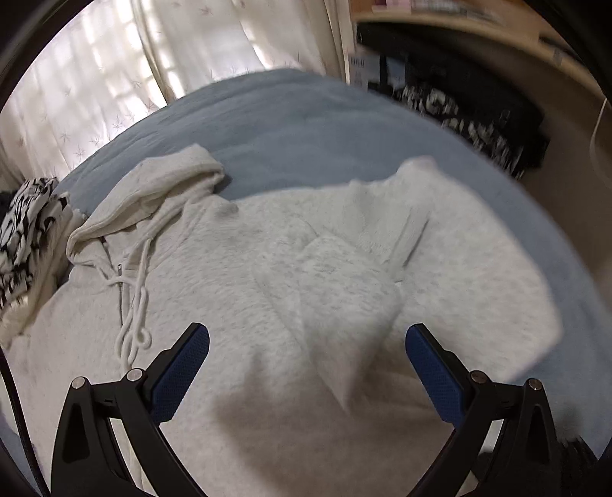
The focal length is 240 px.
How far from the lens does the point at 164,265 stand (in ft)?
0.72

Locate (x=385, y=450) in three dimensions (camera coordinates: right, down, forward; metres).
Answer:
(0.052, 0.121, 0.106)

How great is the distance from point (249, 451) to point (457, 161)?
398 mm

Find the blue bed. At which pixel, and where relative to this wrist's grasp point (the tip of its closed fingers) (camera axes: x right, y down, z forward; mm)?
(306, 125), offset (3, -266, 229)

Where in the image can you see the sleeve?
(344,275)

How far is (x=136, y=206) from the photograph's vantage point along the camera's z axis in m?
0.26

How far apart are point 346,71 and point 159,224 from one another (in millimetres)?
1128

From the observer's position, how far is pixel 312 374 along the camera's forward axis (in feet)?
0.48

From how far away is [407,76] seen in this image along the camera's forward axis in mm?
598

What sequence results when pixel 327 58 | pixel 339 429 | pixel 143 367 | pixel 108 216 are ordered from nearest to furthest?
pixel 339 429 → pixel 143 367 → pixel 108 216 → pixel 327 58

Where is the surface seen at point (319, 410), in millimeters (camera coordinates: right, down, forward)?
(10, 98, 131)

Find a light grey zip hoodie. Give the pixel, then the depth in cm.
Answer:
(237, 290), 19.3 cm

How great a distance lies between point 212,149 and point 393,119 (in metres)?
0.33

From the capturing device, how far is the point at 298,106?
42.0 centimetres

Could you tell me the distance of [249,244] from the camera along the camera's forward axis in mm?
220

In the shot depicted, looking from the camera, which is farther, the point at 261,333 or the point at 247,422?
the point at 261,333

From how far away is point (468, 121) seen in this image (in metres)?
0.44

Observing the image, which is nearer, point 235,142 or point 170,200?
point 170,200

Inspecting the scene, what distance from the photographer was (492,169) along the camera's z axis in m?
0.25

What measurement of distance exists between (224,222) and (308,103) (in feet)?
1.19
